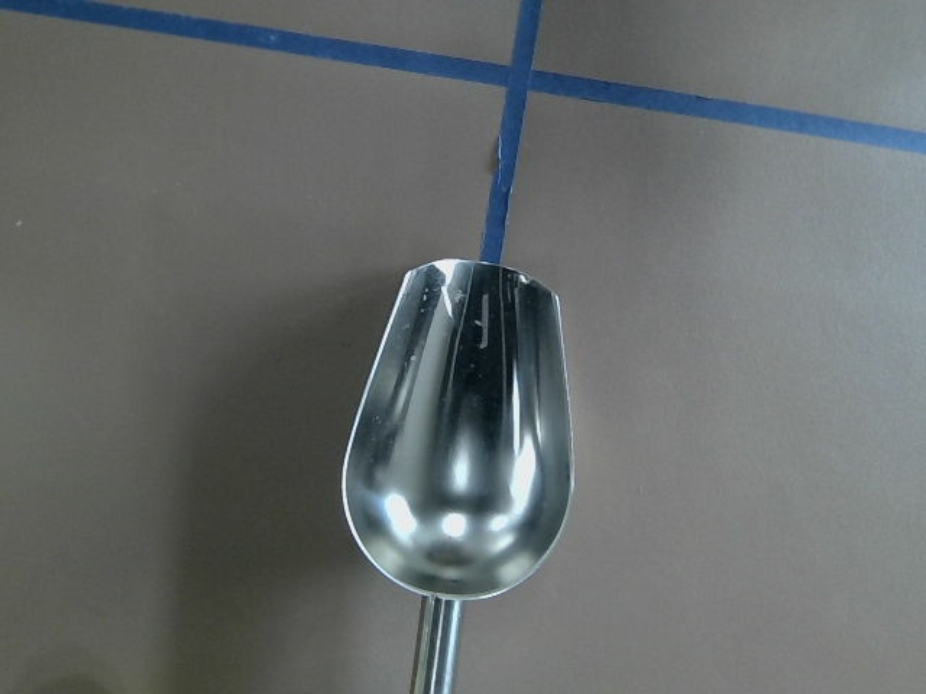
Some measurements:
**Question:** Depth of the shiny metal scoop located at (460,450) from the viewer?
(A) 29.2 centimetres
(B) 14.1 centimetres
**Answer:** (A)

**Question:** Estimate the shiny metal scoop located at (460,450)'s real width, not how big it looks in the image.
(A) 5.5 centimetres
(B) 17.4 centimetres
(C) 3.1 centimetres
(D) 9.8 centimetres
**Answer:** (D)

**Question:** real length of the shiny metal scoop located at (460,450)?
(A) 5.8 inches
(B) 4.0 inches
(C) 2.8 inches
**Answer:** (A)

